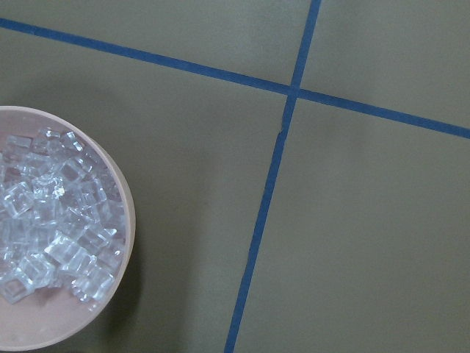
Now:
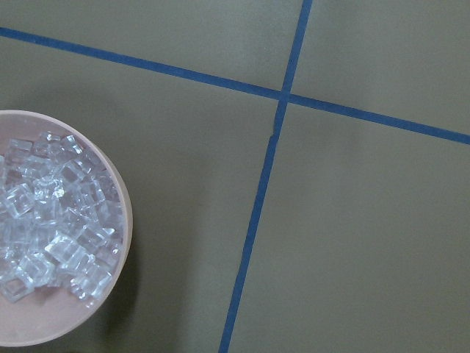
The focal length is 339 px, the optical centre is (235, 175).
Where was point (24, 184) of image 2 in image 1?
[23, 183]
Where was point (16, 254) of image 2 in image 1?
[15, 254]
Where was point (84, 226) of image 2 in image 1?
[86, 227]
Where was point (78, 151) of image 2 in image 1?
[79, 149]
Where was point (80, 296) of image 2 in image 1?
[81, 298]
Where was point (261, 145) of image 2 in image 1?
[269, 142]
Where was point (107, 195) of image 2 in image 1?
[109, 194]
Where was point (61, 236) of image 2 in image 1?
[61, 237]
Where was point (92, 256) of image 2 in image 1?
[93, 257]
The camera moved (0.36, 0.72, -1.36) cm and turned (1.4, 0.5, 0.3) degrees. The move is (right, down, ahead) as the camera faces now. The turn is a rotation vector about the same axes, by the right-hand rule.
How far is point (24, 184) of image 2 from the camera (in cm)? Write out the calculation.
Match in image 1: (23, 183)
Lens distortion: small
Without the rotation = (23, 183) rotated by (-1.4, -0.5, -0.3) degrees = (19, 192)
Parallax in y = 192 − 184 = 8 px, too small to triangulate
Estimated depth ≈ 33.3 cm
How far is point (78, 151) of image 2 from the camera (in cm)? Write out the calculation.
Match in image 1: (79, 149)
Lens distortion: small
Without the rotation = (79, 149) rotated by (-1.4, -0.5, -0.3) degrees = (76, 158)
Parallax in y = 158 − 151 = 7 px, too small to triangulate
Estimated depth ≈ 32.7 cm
